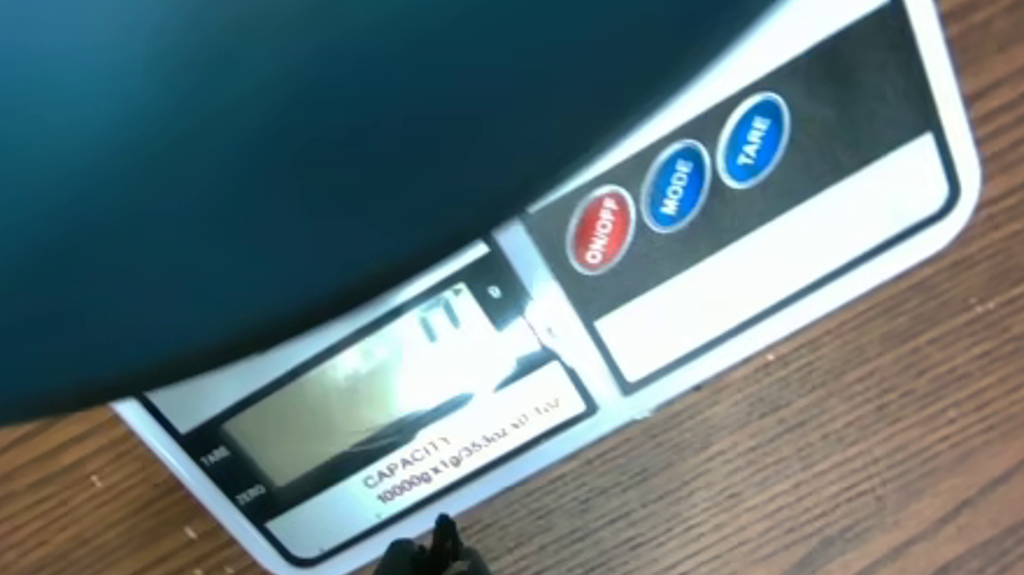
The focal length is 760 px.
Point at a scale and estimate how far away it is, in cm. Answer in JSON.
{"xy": [790, 185], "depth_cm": 12.8}
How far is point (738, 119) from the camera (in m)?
0.12
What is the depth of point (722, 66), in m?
0.12
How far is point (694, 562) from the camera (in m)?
0.17
